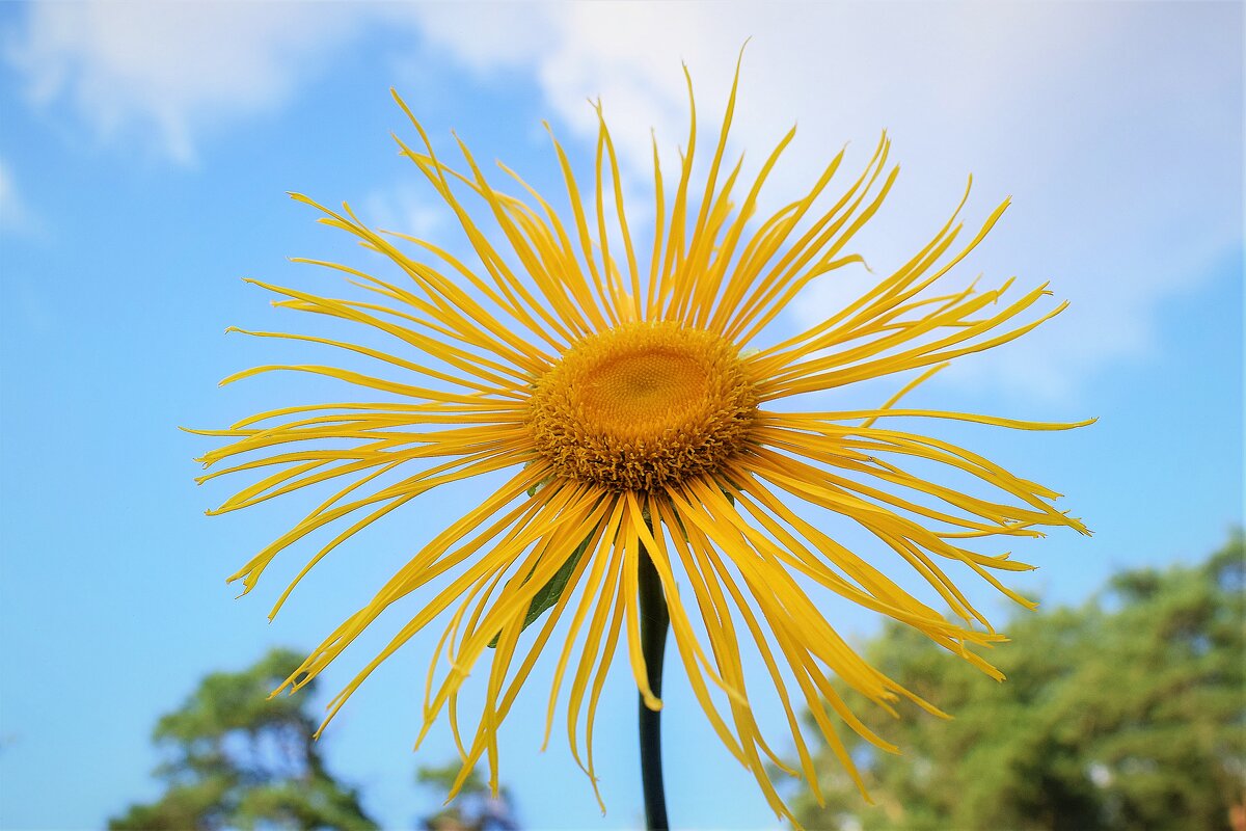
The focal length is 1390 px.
Q: Determine whether the spot at (x=606, y=438) is positioned at a distance of less than 9 centimetres from the camera. Answer yes or no.
A: No
Q: Checking: how far is the disc floret at (x=643, y=406) from my camera right now?
A: Approx. 15.6 centimetres
Q: Is the green leaf at (x=550, y=588) set back farther from the camera than the spot at (x=672, y=234)? Answer yes or no.
A: No
Q: In this photo, does the spot at (x=814, y=255) lie less than 10 centimetres from the point the shot was taken from? Answer yes or no.
A: No
Q: Estimate, in the real 3D scene, the distance from the green leaf at (x=550, y=588) to the disc floret at (x=643, y=406).
A: Approx. 2.6 centimetres
Q: How far is the spot at (x=814, y=255) from the spot at (x=606, y=438)?
A: Approx. 3.3 centimetres
Q: What is the direct line distance between the spot at (x=672, y=234) and the spot at (x=719, y=354)?
A: Approx. 1.6 centimetres
Q: depth from camera for the spot at (x=719, y=354)
A: Approx. 16.1 centimetres
